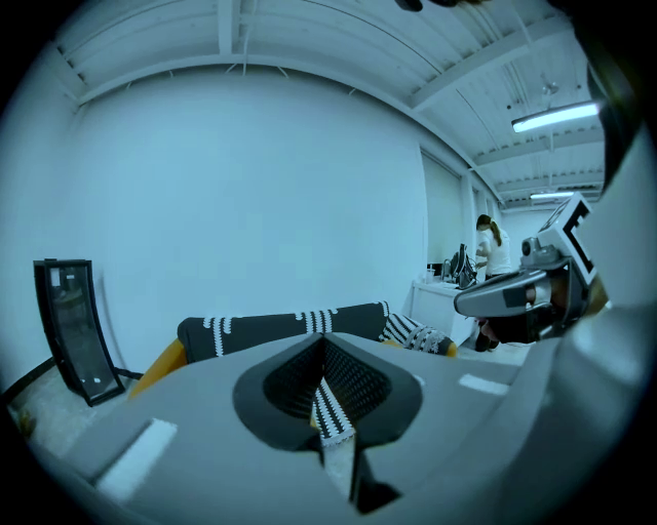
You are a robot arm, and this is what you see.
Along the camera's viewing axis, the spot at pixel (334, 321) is 1.07 m out.
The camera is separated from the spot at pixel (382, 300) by 1.32 m.
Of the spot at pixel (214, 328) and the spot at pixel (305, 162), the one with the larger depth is the spot at pixel (305, 162).
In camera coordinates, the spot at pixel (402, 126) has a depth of 1.38 m.
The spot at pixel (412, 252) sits 1.46 m from the camera.
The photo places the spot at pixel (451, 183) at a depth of 2.09 m.
